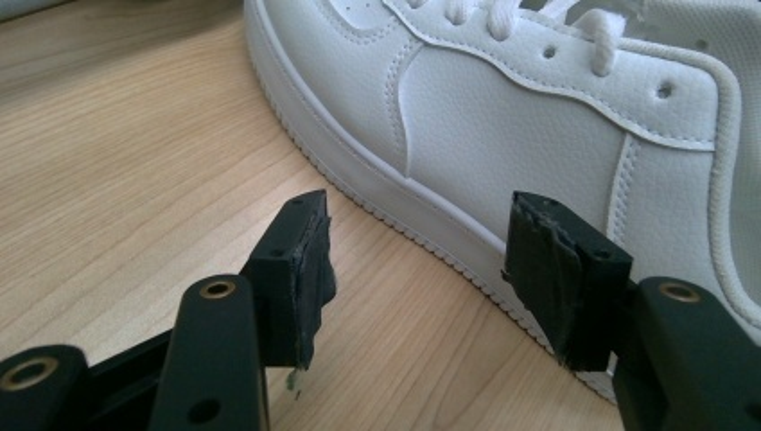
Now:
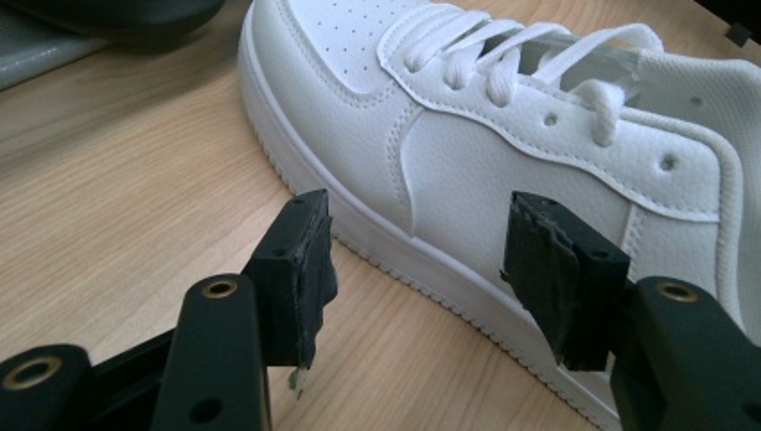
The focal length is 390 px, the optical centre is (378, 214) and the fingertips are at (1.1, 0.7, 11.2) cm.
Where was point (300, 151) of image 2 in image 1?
[300, 91]
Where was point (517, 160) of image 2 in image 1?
[514, 94]
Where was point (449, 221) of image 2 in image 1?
[443, 160]
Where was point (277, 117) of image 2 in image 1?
[278, 57]
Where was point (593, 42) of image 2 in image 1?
out of view
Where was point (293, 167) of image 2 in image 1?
[293, 109]
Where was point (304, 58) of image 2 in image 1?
out of view
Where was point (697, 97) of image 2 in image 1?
[703, 40]
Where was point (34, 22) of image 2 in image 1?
out of view
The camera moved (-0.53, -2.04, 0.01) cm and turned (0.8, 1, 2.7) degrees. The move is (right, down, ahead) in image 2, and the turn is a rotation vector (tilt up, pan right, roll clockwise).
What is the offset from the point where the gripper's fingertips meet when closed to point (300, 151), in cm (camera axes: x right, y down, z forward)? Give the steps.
Same point in image 1: (300, 91)
Lens distortion: small
Corrected for the turn = (300, 91) rotated by (-0.8, -1, -2.7) degrees = (288, 100)
Shift in y = 100 - 151 = -51 px
Pixels from centre = 100 - 214 = -114 px
Depth = (focal length * move down - pixels from centre * move ahead) / shift = (390 * (-2.04) - (-114) * 0.01) / (-51) = (-795.6 - (-1.14)) / (-51) = -794.46 / (-51) = 15.6 cm
Right of the camera = (x - centre x) * depth / focal length = (300 - 378) * 15.6 / 390 = -3.1 cm
Down from the camera = (y - centre y) * depth / focal length = (151 - 214) * 15.6 / 390 = -2.5 cm
Offset = (right, down, depth) - fingertips = (-3.1, -2.5, 15.6) - (1.1, 0.7, 11.2) = (-4.2, -3.2, 4.4) cm
Would the fingertips close on that exact spot? no
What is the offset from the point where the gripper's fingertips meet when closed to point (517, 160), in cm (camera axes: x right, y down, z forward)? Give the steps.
Same point in image 1: (514, 94)
Lens distortion: small
Corrected for the turn = (514, 94) rotated by (-0.8, -1, -2.7) degrees = (500, 95)
Shift in y = 95 - 160 = -65 px
Pixels from centre = 95 - 214 = -119 px
Depth = (focal length * move down - pixels from centre * move ahead) / shift = (390 * (-2.04) - (-119) * 0.01) / (-65) = (-795.6 - (-1.19)) / (-65) = -794.41 / (-65) = 12.2 cm
Right of the camera = (x - centre x) * depth / focal length = (517 - 378) * 12.2 / 390 = 4.3 cm
Down from the camera = (y - centre y) * depth / focal length = (160 - 214) * 12.2 / 390 = -1.7 cm
Offset = (right, down, depth) - fingertips = (4.3, -1.7, 12.2) - (1.1, 0.7, 11.2) = (3.2, -2.4, 1.0) cm
Would the fingertips close on that exact spot? no
